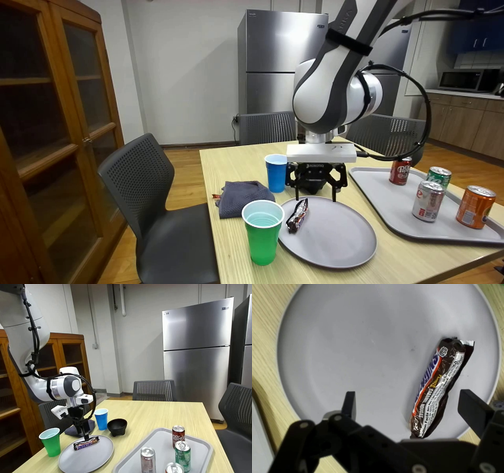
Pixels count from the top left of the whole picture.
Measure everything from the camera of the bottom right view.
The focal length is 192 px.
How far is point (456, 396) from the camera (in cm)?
24.5
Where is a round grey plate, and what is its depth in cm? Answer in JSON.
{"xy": [359, 349], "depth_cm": 23.8}
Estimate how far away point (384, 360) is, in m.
0.240
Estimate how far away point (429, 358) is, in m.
0.233
